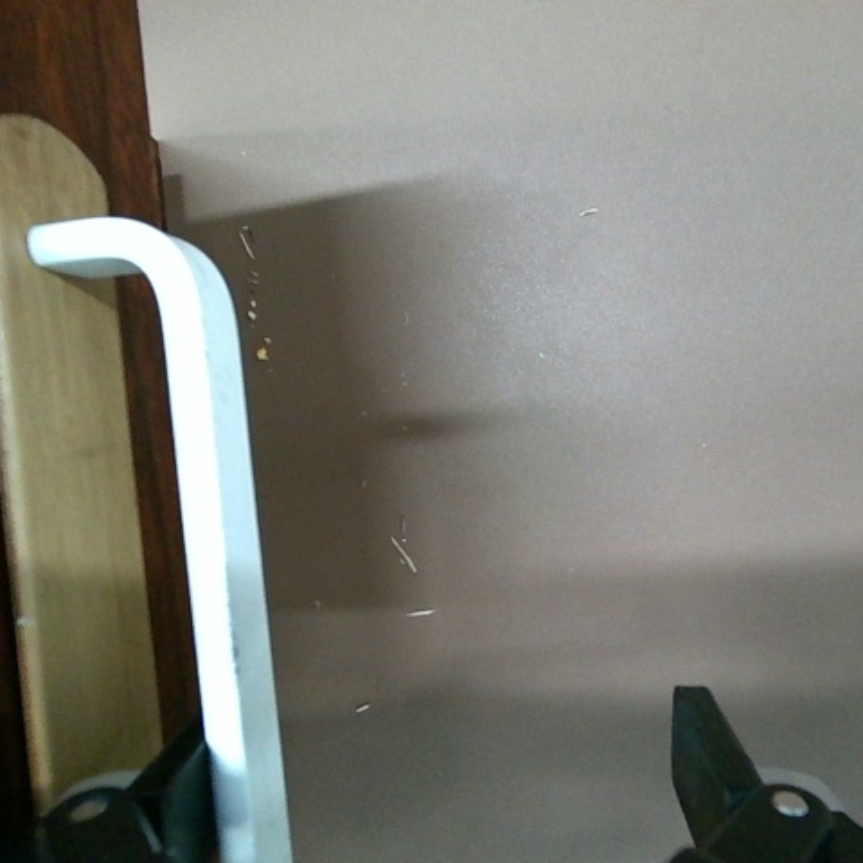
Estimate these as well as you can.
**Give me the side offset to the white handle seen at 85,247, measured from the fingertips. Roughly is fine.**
left 3 in

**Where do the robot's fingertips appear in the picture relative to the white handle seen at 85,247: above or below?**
below

